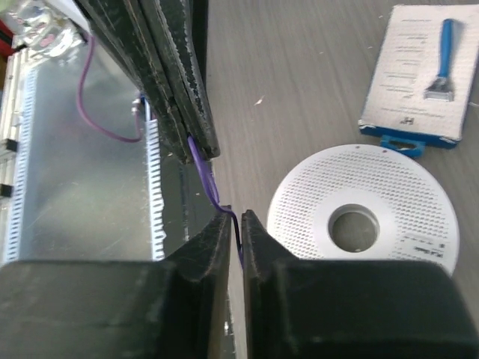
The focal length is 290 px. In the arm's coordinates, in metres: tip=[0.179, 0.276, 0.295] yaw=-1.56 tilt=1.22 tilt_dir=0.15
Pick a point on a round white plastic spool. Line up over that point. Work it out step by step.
Round white plastic spool: pixel (373, 181)
Going straight down, the gripper lands at: (309, 252)
Gap right in the picture ≈ 0.086 m
Gap up in the picture ≈ 0.072 m
Picture right, in the arm's axes = (cos(yaw), sin(yaw)) = (cos(-1.56), sin(-1.56)) = (0.011, -1.000)
Picture up, in the arm's axes = (-sin(yaw), cos(yaw)) = (1.000, 0.011)
Move = gap right · picture right + gap up · picture up = 0.086 · (0.011, -1.000) + 0.072 · (1.000, 0.011) = (0.073, -0.085) m
Target = tip + move = (0.179, 0.276) + (0.073, -0.085) = (0.252, 0.191) m
Length of the move = √(0.073² + (-0.085)²) = 0.112 m
Lined up before the move (within 0.02 m)? 0.112 ≥ 0.02, so no
